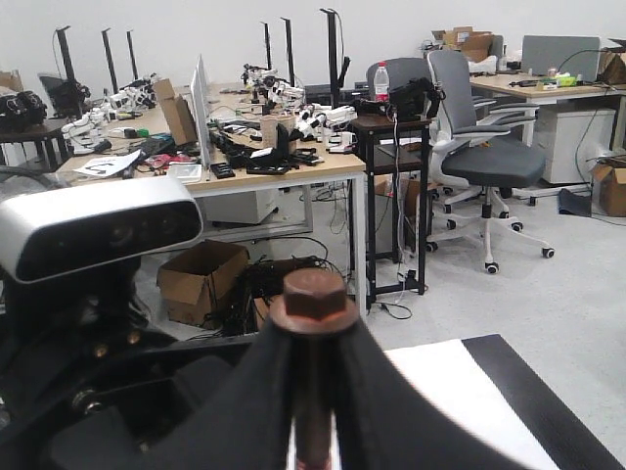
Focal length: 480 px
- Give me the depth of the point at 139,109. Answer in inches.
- about 130.6in
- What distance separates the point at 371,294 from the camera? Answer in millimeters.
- about 2236mm
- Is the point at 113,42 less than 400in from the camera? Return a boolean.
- true
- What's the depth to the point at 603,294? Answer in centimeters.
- about 223.6cm
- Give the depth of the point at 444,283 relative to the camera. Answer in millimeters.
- about 2426mm
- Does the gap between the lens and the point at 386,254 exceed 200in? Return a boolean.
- false
